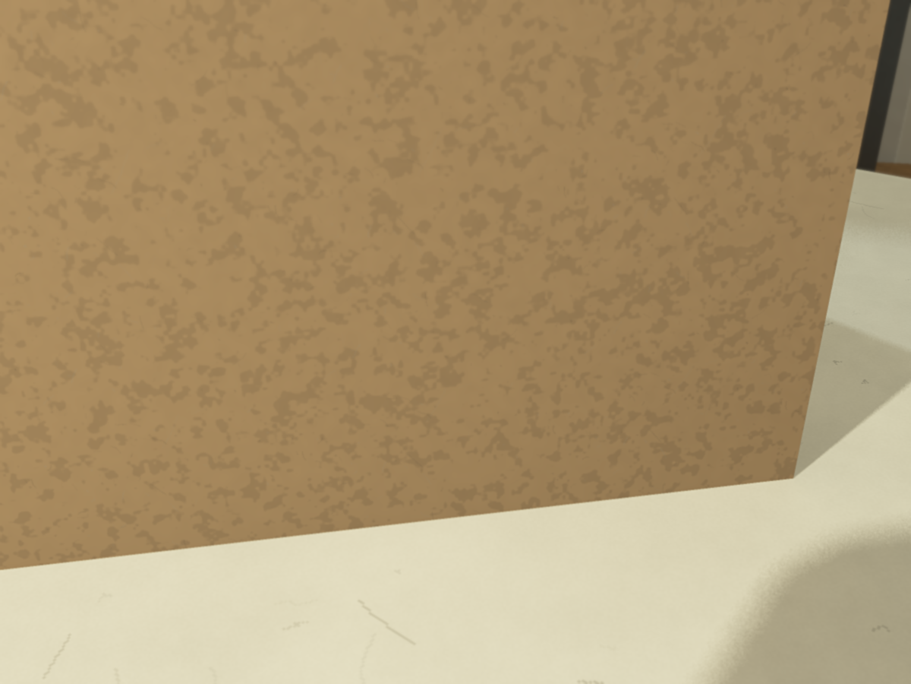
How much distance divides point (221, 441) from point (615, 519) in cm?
10.5

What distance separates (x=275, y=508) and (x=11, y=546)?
2.56 inches

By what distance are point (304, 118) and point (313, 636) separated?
0.12 meters

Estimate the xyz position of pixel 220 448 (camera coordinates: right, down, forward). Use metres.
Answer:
(-0.058, 0.026, 0.224)

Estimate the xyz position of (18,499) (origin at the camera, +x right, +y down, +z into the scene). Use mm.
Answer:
(-106, 38, 222)

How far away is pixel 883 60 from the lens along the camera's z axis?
2.24 meters

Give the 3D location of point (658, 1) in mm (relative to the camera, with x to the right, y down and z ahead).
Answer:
(42, -71, 191)

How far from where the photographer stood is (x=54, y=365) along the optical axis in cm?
20.7

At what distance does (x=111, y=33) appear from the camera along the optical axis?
17.7cm

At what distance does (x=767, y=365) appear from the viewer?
24.0 cm

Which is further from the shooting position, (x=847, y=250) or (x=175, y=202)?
(x=847, y=250)

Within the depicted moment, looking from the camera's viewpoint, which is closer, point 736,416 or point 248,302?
point 248,302

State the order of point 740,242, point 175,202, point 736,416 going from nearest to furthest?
1. point 175,202
2. point 740,242
3. point 736,416

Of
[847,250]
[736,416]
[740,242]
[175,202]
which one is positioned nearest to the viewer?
[175,202]

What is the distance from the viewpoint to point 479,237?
0.687 ft

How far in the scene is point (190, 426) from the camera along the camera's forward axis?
22.0cm

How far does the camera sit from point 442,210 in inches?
8.06

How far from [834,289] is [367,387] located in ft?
0.76

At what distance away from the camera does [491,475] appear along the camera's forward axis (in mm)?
242

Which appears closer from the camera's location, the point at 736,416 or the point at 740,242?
the point at 740,242

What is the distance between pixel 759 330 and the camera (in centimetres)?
23.4

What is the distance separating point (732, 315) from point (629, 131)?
58 mm

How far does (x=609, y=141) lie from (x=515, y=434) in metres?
0.08
